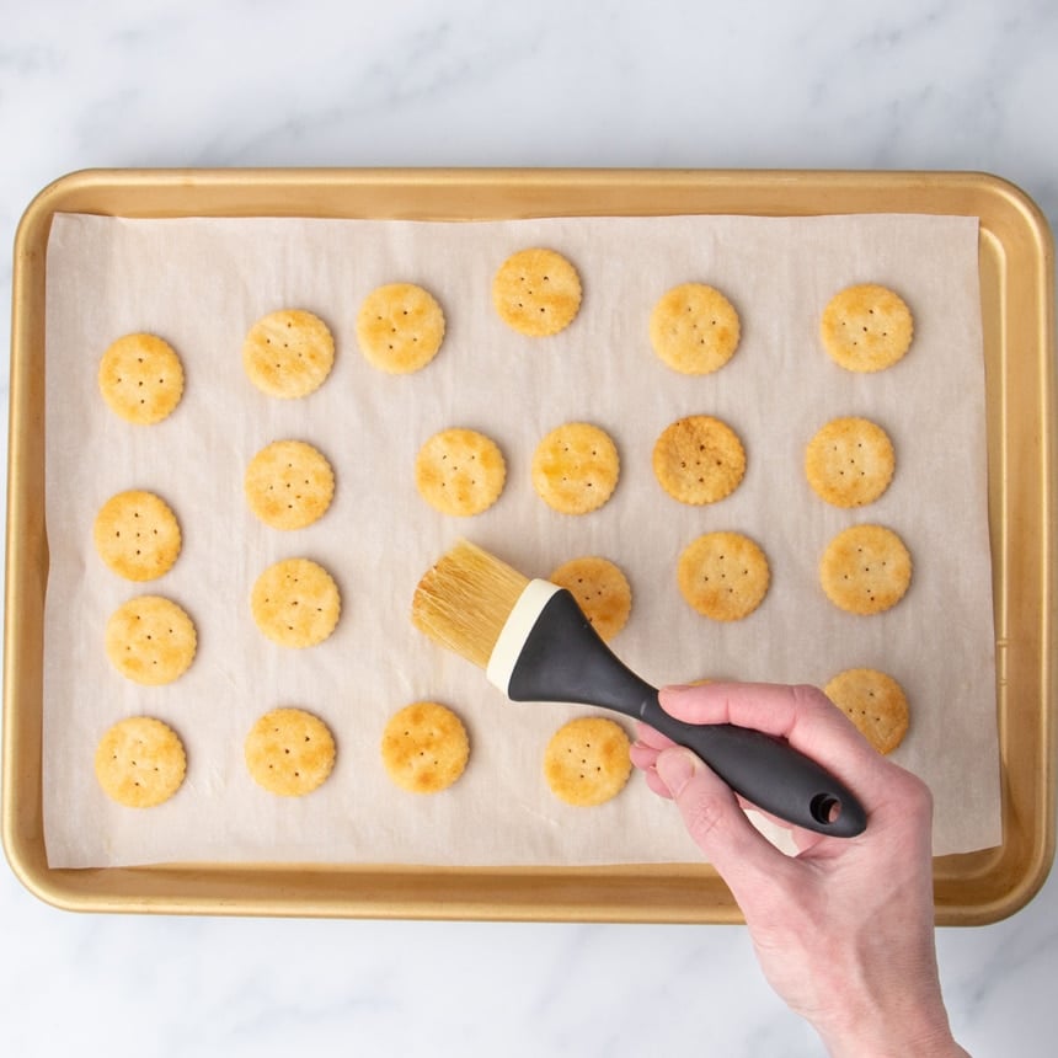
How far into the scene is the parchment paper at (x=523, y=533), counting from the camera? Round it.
28 inches.
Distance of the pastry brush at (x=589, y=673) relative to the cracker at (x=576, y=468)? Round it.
4 inches.
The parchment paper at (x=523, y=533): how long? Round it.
16 inches.
